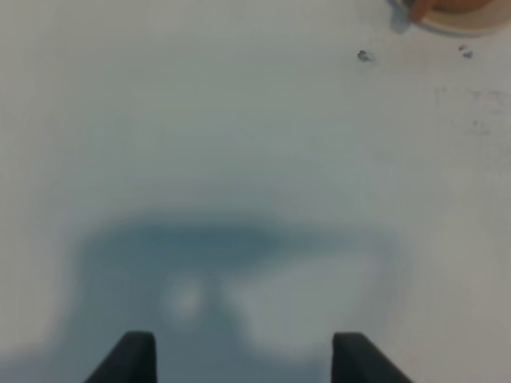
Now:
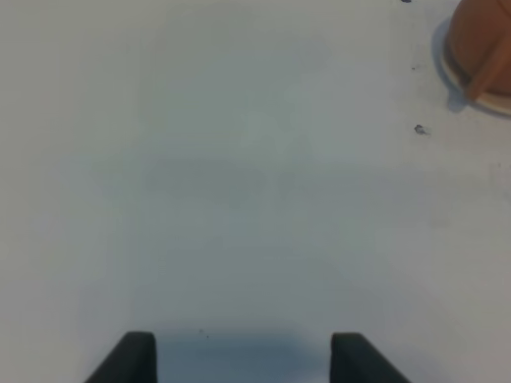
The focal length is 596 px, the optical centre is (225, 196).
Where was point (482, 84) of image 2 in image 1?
[427, 4]
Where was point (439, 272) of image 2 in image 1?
[387, 209]
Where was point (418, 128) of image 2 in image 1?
[361, 54]
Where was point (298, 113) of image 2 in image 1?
[236, 46]
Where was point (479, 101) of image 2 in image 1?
[423, 21]
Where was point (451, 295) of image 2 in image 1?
[399, 232]
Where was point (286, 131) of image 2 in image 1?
[225, 67]
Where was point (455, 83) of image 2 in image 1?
[399, 1]
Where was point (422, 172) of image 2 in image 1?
[367, 103]
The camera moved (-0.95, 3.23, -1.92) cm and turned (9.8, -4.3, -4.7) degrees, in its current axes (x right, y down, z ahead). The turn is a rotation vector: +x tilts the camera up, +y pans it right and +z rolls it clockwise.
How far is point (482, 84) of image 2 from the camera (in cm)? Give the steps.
In image 1: (427, 4)
Lens distortion: small
With the camera's turn undone = (427, 4) rotated by (-9.8, 4.3, 4.7) degrees = (481, 126)
Parallax in y = 126 - 84 = 42 px
Pixels from centre = 126 - 196 = -70 px
Depth = (focal length · move down - pixels from centre · move ahead) / parallax = (596 · 3.23 - (-70) · (-1.92)) / 42 = (1925.08 - 134.4) / 42 = 1790.68 / 42 = 42.6 cm
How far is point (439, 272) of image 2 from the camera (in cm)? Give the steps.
In image 1: (387, 209)
Lens distortion: small
With the camera's turn undone = (387, 209) rotated by (-9.8, 4.3, 4.7) degrees = (434, 330)
Parallax in y = 330 - 272 = 58 px
Pixels from centre = 330 - 196 = 134 px
Depth = (focal length · move down - pixels from centre · move ahead) / parallax = (596 · 3.23 - 134 · (-1.92)) / 58 = (1925.08 - (-257.28)) / 58 = 2182.36 / 58 = 37.6 cm
